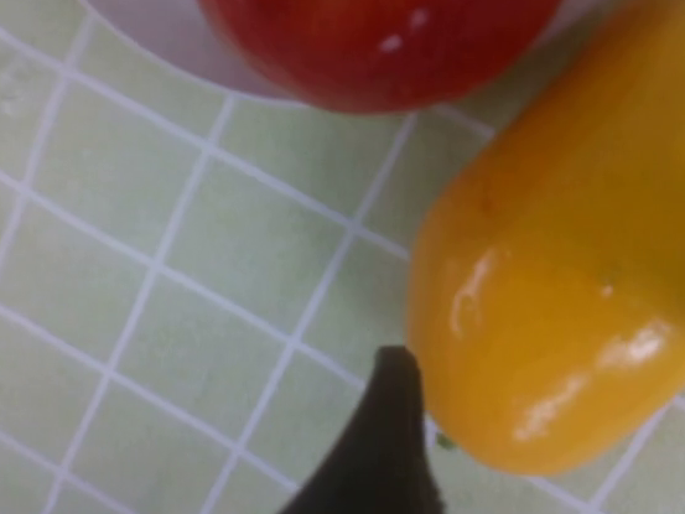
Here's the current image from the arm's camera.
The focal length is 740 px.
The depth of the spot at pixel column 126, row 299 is 23 centimeters.
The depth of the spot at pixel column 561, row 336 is 15 centimeters.
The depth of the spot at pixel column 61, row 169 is 22 centimeters.
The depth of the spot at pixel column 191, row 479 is 23 centimeters.
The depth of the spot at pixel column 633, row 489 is 21 centimeters.
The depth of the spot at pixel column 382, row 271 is 21 centimeters.
